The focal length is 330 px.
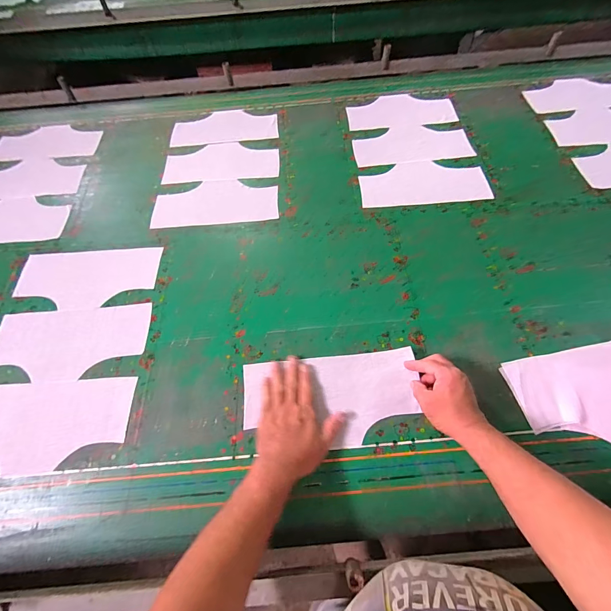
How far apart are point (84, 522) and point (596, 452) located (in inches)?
31.64

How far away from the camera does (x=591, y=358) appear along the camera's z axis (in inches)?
23.30

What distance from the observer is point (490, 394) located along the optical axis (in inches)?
22.77

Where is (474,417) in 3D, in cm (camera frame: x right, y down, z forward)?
(23.5, 15.5, 45.9)

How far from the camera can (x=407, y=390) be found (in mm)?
564

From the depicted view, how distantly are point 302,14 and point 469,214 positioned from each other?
1.39m

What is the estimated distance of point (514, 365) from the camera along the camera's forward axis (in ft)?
1.91

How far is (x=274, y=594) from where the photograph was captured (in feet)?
1.55

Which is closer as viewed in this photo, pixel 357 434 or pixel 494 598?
pixel 494 598

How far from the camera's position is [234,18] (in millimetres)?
1458

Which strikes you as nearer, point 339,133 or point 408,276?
point 408,276

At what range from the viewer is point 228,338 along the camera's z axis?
2.104ft

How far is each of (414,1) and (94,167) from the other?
1585mm

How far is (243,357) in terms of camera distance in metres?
0.62

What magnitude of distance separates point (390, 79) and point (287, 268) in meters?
0.88

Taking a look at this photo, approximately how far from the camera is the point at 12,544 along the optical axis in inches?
20.03

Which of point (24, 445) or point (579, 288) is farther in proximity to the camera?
point (579, 288)

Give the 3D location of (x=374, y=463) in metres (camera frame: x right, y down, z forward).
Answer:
(0.111, 0.253, 0.532)

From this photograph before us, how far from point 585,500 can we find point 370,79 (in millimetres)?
1248

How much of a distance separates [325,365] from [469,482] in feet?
0.93

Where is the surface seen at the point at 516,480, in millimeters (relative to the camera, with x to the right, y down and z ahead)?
(246, 203, 387)

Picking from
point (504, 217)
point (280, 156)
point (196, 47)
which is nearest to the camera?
point (504, 217)

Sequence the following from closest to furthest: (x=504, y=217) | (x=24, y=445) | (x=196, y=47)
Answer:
(x=24, y=445)
(x=504, y=217)
(x=196, y=47)
